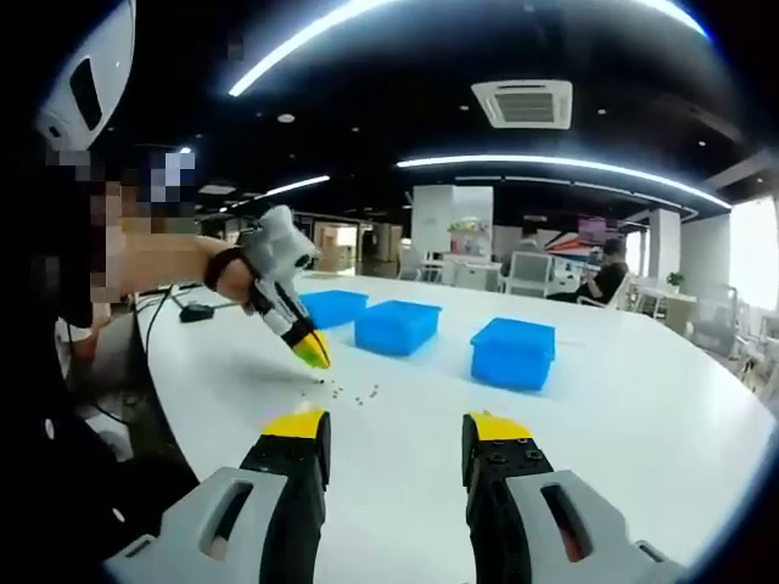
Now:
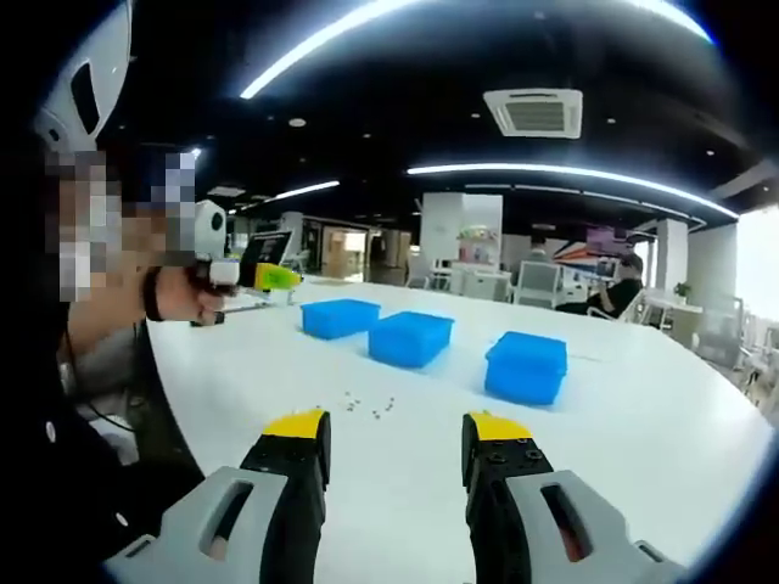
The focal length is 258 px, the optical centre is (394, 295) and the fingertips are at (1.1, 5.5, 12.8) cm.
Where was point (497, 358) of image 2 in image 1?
[483, 344]
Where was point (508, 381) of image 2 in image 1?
[495, 367]
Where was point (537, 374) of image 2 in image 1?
[525, 360]
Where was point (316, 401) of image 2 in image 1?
[302, 390]
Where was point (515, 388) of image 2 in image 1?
[503, 374]
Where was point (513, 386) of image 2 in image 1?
[500, 372]
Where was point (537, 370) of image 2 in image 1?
[525, 356]
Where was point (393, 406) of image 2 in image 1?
[378, 394]
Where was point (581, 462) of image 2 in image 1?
[571, 450]
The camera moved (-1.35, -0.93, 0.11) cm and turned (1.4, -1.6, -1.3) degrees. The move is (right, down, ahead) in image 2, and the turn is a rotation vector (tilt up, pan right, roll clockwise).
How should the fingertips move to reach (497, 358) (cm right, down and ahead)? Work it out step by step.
In image 1: (483, 344)
Lens distortion: small
Corrected for the turn = (483, 344) rotated by (-1.4, 1.6, 1.3) degrees = (490, 353)
Parallax in x = 490 - 497 = -7 px, too small to triangulate
Depth by eye: about 32.8 cm
Right of the camera: about 14.2 cm
Down from the camera: about 8.6 cm
From the fingertips = (right, down, depth) - fingertips = (14.2, 8.6, 32.8) - (1.1, 5.5, 12.8) = (13.1, 3.1, 20.0) cm
Between the fingers? no
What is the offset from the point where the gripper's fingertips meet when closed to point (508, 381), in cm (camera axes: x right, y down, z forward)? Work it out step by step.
In image 1: (495, 367)
Lens distortion: too large to triangulate
Depth by eye: about 31.8 cm
Right of the camera: about 15.7 cm
Down from the camera: about 11.8 cm
From the fingertips = (right, down, depth) - fingertips = (15.7, 11.8, 31.8) - (1.1, 5.5, 12.8) = (14.6, 6.3, 19.0) cm
Between the fingers? no
